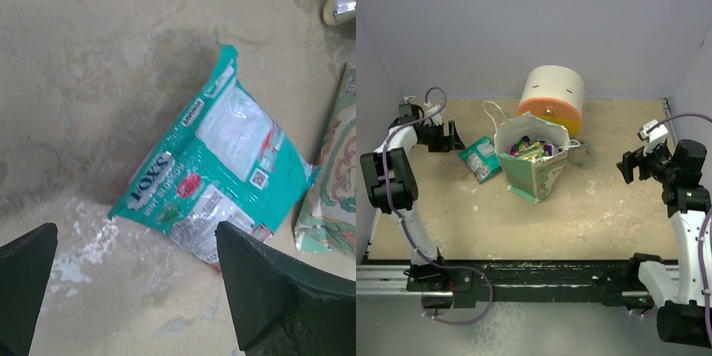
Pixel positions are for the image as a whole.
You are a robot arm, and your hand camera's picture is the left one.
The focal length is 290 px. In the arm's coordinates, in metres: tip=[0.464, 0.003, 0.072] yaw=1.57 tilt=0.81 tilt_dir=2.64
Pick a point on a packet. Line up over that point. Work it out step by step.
Packet: pixel (222, 171)
Where the gripper would land: (111, 212)
Gap right in the image ~ 0.074 m
Gap up in the image ~ 0.025 m
Image right, in the arm's axes = (cos(yaw), sin(yaw)) = (cos(1.57), sin(1.57)) = (0.001, 1.000)
Image up, in the arm's axes = (-sin(yaw), cos(yaw)) = (-1.000, 0.001)
Move = gap right * image right + gap up * image up = 0.074 * (0.001, 1.000) + 0.025 * (-1.000, 0.001) = (-0.025, 0.074) m
Goal = tip + move = (0.464, 0.003) + (-0.025, 0.074) = (0.439, 0.077) m
Length of the move = sqrt((-0.025)**2 + 0.074**2) = 0.078 m
Lined up to begin with (within 0.02 m)? 0.078 >= 0.02, so no
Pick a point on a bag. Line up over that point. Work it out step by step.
Bag: pixel (348, 201)
Where the gripper would land: (111, 212)
Gap right in the image ~ 0.197 m
Gap up in the image ~ -0.005 m (as if seen from straight overhead; perspective puts the point's pixel above the landing spot)
Image right, in the arm's axes = (cos(yaw), sin(yaw)) = (cos(1.57), sin(1.57)) = (0.001, 1.000)
Image up, in the arm's axes = (-sin(yaw), cos(yaw)) = (-1.000, 0.001)
Move = gap right * image right + gap up * image up = 0.197 * (0.001, 1.000) + (-0.005) * (-1.000, 0.001) = (0.005, 0.197) m
Goal = tip + move = (0.464, 0.003) + (0.005, 0.197) = (0.469, 0.200) m
Length of the move = sqrt(0.005**2 + 0.197**2) = 0.197 m
Lined up to begin with (within 0.02 m)? 0.197 >= 0.02, so no
